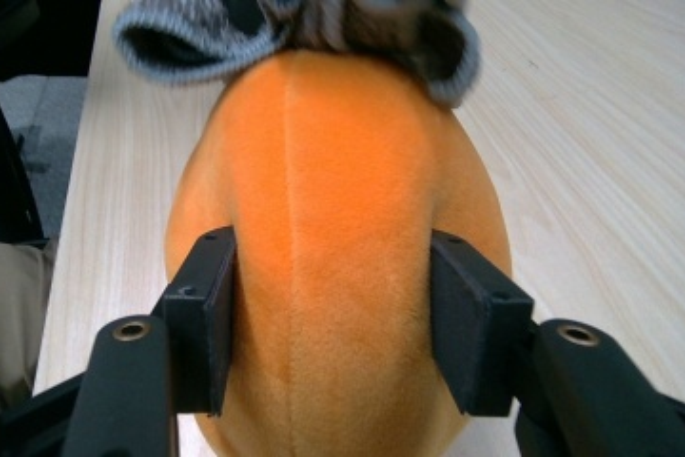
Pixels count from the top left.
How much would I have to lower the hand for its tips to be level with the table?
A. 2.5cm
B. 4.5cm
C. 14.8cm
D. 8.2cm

D

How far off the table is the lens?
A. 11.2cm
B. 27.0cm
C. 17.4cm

C

